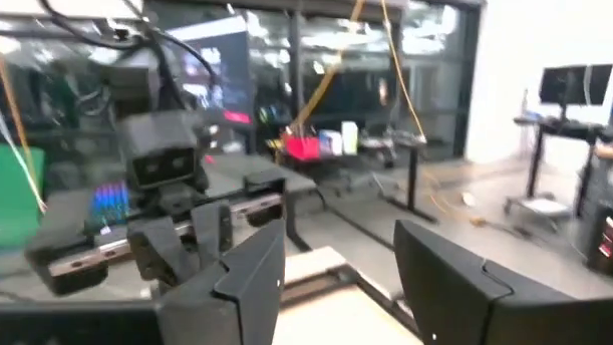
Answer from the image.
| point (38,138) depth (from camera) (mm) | 3044 |
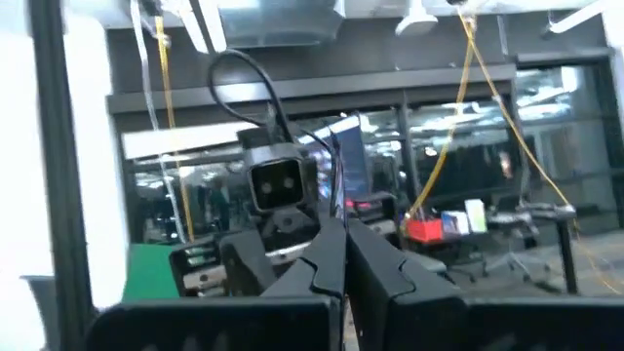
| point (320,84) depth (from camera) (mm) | 3542 |
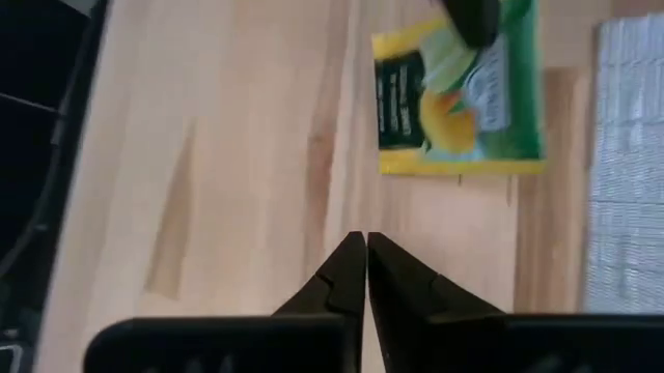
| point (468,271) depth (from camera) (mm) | 139 |
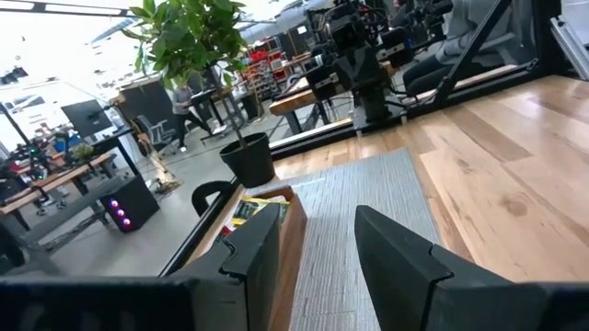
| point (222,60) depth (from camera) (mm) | 584 |
